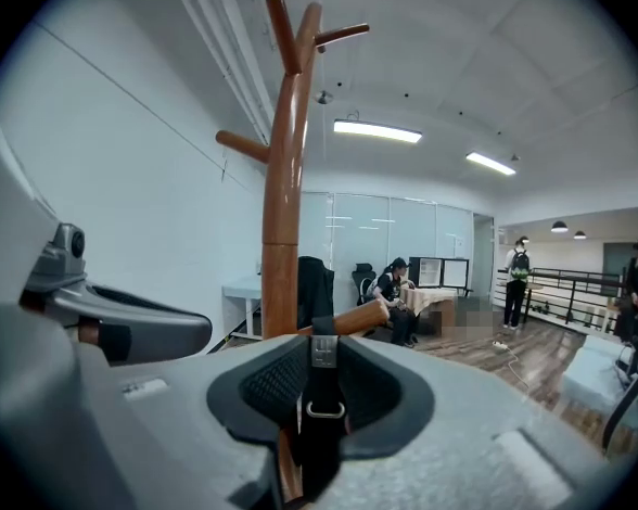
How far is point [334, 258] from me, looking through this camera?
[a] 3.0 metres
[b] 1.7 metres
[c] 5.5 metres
[a]
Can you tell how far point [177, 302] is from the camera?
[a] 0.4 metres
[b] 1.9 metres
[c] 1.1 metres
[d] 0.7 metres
[c]
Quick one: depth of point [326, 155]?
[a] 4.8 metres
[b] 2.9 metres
[b]
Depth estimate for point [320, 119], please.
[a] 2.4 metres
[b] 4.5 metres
[a]
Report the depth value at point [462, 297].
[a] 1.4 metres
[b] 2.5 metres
[b]
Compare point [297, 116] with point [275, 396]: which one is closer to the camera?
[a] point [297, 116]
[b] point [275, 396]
[b]
